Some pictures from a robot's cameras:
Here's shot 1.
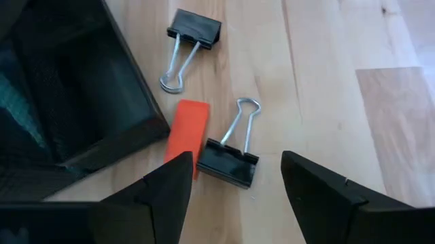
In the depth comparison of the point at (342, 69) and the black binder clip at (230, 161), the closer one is the black binder clip at (230, 161).
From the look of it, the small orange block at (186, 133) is 13.6 cm from the camera.
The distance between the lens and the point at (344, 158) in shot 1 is 13.5 cm.
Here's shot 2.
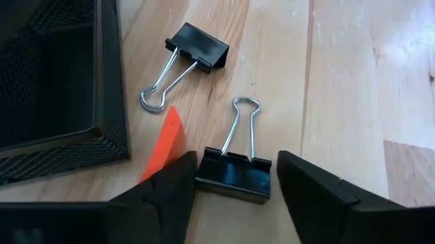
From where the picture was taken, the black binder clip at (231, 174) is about 10.0 cm away.
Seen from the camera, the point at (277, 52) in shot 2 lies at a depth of 14.0 cm.
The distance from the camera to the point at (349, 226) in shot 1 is 6.1 cm.
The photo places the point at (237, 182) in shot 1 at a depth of 12.2 cm.
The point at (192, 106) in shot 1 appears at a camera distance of 14.3 cm.
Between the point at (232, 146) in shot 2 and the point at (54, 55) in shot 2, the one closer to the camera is the point at (232, 146) in shot 2.
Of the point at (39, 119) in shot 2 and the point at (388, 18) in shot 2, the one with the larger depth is the point at (388, 18) in shot 2.
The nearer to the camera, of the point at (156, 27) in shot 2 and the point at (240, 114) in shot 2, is the point at (240, 114) in shot 2.
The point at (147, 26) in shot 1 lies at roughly 16.7 cm from the camera.
